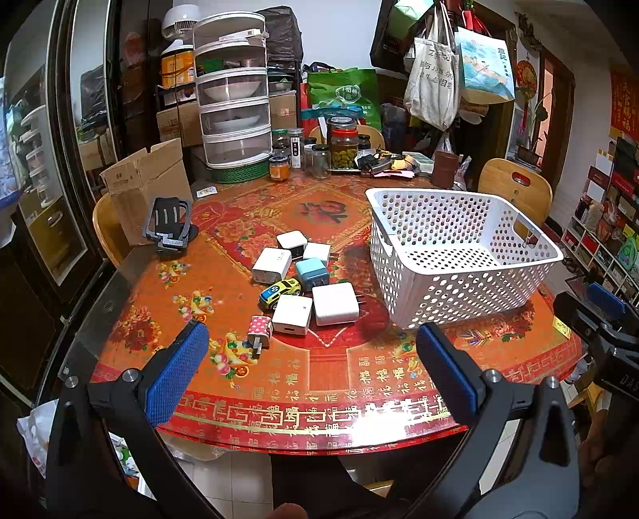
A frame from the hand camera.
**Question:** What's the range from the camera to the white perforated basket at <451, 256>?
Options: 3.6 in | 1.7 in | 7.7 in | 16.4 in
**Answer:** 16.4 in

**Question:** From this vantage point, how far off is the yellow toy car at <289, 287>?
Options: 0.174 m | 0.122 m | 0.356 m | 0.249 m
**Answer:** 0.356 m

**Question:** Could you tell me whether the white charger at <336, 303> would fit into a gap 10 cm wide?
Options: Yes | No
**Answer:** Yes

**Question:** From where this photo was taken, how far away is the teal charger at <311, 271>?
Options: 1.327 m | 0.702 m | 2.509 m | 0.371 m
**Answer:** 0.371 m

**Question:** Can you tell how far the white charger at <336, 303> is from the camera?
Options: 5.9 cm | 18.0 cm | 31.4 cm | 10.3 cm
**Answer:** 31.4 cm

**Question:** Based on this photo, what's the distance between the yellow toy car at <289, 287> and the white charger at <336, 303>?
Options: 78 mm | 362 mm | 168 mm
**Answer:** 78 mm

